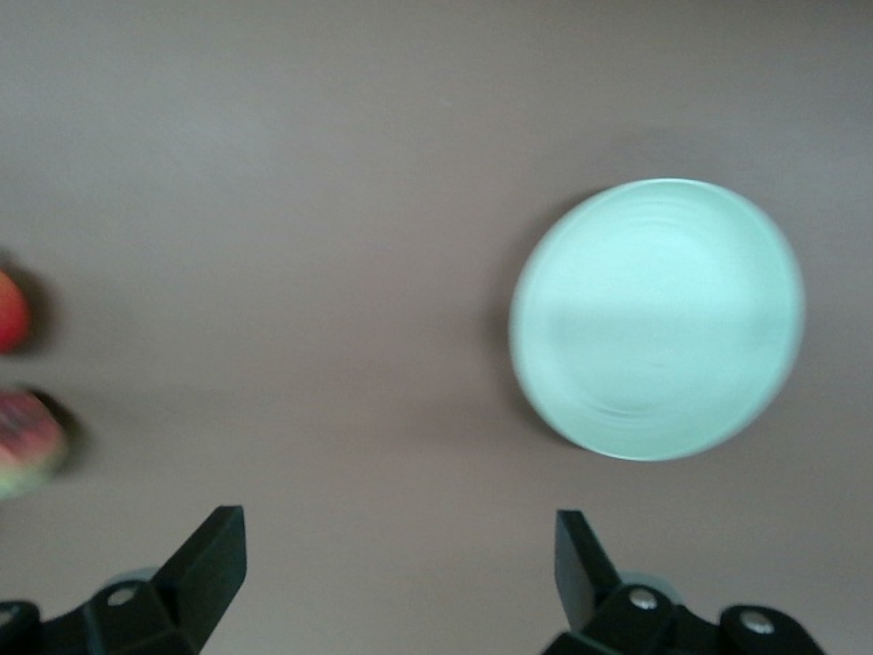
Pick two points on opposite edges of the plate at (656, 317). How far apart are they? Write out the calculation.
Actual size ~ 22.6 cm
Edge pixels: (656, 179), (656, 459)
Apparent size = 459 - 179 = 280 px
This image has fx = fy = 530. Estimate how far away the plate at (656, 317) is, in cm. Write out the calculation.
Distance = focal length * actual size / apparent size = 530 * 22.6 / 280 = 42.8 cm
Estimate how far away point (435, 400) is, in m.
0.446
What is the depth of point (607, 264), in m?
0.422
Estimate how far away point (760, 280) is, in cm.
42.0
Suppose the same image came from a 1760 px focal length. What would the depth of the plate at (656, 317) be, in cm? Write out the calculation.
Distance = focal length * actual size / apparent size = 1760 * 22.6 / 280 = 142.1 cm
